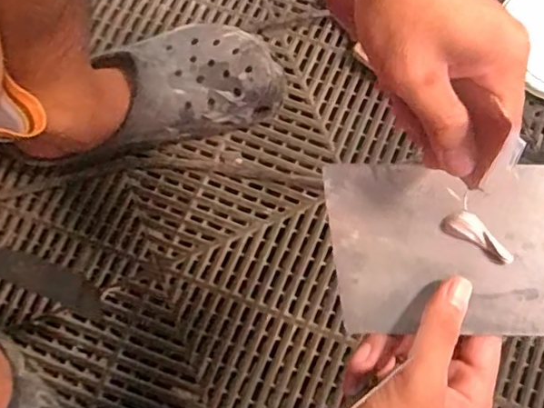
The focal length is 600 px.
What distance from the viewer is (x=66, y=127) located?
55.4cm

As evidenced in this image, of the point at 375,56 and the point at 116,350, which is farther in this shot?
the point at 116,350

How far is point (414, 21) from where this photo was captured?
0.26 meters

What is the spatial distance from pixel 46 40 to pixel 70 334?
11.54 inches

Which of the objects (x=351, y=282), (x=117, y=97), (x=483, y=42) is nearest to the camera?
(x=483, y=42)

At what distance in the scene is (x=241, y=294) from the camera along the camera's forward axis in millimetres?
598

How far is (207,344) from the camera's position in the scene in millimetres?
597

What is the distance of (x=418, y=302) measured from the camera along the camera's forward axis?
1.082 ft

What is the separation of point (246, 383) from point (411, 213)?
308 millimetres

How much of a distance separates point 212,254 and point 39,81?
221 mm

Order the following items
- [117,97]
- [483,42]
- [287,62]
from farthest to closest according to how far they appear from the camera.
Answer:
[287,62] → [117,97] → [483,42]

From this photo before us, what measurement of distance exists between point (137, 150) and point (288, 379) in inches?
10.77

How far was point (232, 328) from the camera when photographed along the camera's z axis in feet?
1.96

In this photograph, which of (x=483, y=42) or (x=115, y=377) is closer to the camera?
(x=483, y=42)

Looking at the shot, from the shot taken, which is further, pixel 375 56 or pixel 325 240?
pixel 325 240

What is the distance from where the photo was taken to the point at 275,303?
593 millimetres

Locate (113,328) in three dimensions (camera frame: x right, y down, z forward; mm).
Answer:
(-142, 115, 611)

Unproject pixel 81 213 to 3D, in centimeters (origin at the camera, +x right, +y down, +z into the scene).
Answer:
(-18.1, 0.8, 63.8)

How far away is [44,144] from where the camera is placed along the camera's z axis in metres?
0.59

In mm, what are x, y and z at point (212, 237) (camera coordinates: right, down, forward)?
(-54, 32, 615)

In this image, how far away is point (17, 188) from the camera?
2.127 feet

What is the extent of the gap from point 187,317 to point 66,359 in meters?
0.11

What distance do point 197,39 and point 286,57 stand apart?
98mm
